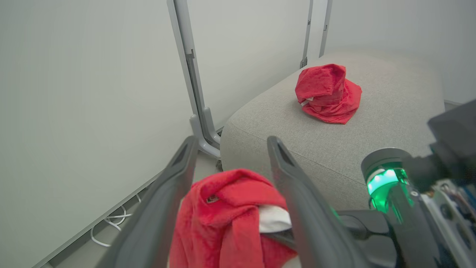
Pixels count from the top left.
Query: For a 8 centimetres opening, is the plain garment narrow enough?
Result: no
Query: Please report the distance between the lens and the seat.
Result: ~44.4 centimetres
